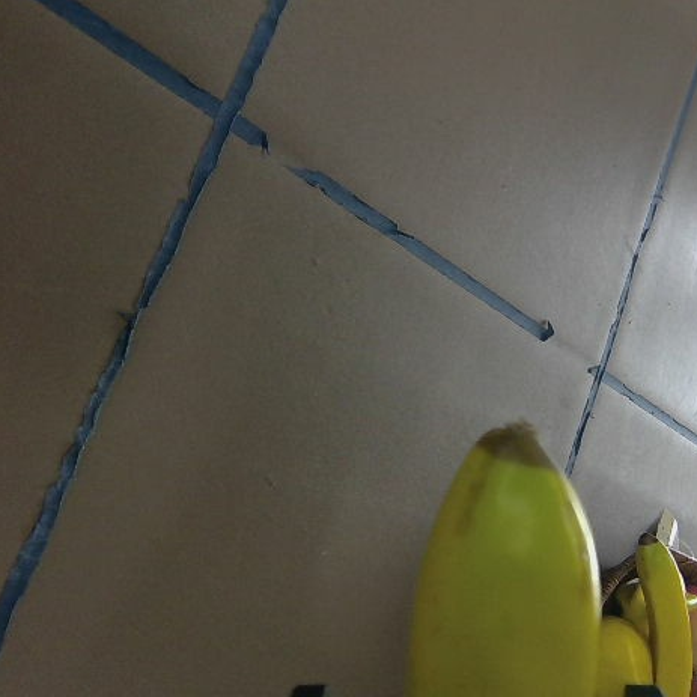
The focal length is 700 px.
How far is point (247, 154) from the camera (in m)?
0.357
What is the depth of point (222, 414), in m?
0.365
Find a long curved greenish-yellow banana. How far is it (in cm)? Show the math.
Pixel: (663, 584)
Opposite edges: (650, 619), (687, 613)
Size in the image = sqrt((687 - 650)^2 + (619 - 613)^2) = 37 px
True size: about 3.1 cm
Depth = focal length * true size / size in the image = 700 * 3.1 / 37 = 58.6 cm
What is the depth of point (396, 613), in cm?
47.5
